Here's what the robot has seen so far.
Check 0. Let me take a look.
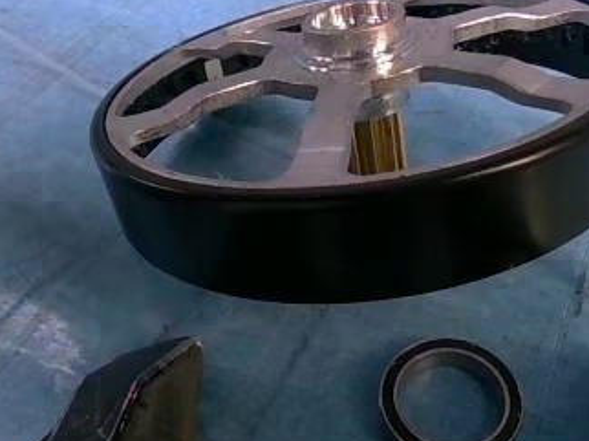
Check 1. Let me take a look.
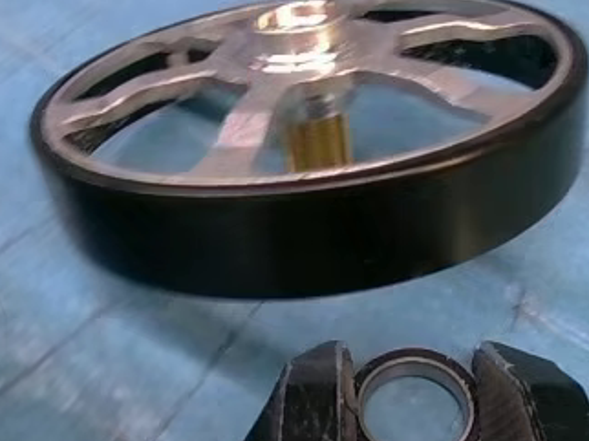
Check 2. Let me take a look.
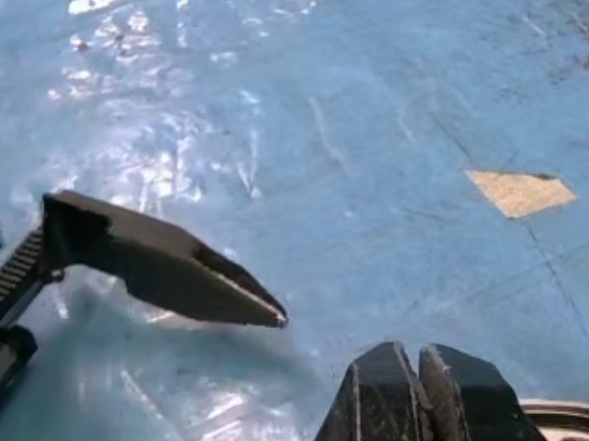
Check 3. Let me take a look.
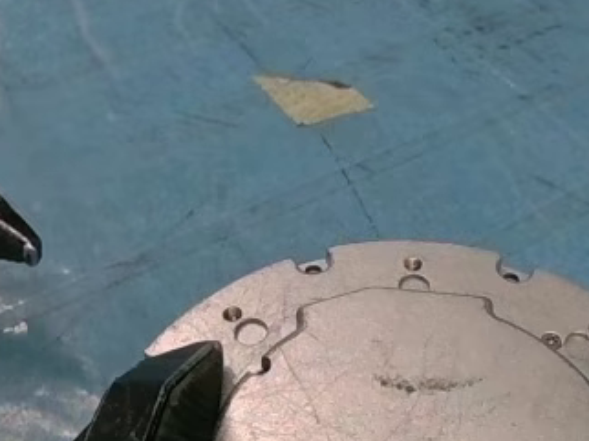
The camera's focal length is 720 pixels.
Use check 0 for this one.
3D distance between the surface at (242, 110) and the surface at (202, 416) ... 0.072 m.
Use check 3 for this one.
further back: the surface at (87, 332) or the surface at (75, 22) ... The surface at (75, 22).
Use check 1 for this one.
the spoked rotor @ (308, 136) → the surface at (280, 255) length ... 0.036 m.
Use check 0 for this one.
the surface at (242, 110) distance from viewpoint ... 0.152 m.
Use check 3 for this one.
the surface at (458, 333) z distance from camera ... 0.100 m.
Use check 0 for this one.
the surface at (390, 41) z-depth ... 0.109 m.
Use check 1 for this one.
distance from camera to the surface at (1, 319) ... 0.124 m.
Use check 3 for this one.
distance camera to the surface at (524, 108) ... 0.216 m.
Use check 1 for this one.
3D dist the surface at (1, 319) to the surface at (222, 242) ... 0.060 m.
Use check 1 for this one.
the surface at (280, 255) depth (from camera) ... 0.082 m.
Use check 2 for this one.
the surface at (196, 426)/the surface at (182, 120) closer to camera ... The surface at (196, 426).
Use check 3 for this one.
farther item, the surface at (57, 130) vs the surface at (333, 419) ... The surface at (57, 130).
